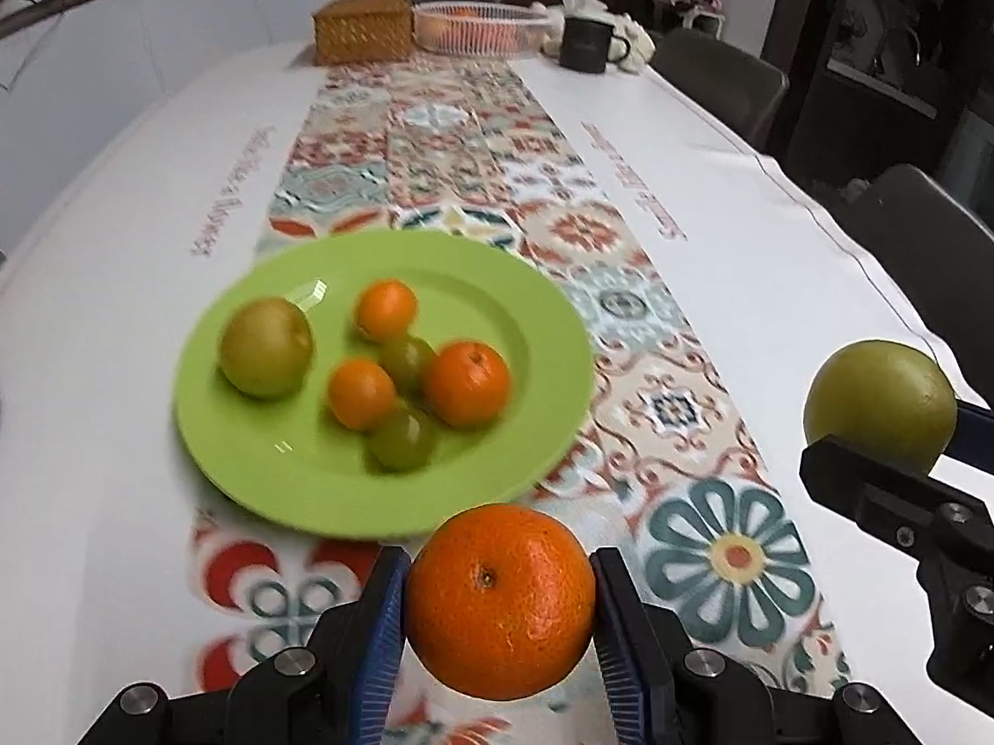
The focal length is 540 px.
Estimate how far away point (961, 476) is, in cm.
28.1
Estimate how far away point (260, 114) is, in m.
0.544
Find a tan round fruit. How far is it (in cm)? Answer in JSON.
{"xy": [267, 341], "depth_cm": 23.2}
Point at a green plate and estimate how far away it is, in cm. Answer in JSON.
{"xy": [282, 456], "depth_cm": 23.3}
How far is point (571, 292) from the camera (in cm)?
34.5
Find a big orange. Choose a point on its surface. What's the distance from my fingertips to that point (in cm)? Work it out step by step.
Where the fingertips would meet: pixel (497, 566), depth ≈ 13.1 cm
Big orange: pixel (502, 590), depth ≈ 9.5 cm
Ahead = object depth − fingertip depth = 9.5 − 13.1 = -3.6 cm
Right of the fingertips ≈ 0.1 cm
Down from the fingertips ≈ -0.5 cm
Total distance = √(ahead² + right² + down²) = √((-3.6)² + 0.1² + (-0.5)²) = 3.6 cm
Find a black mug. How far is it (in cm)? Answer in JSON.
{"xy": [584, 52], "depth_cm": 73.0}
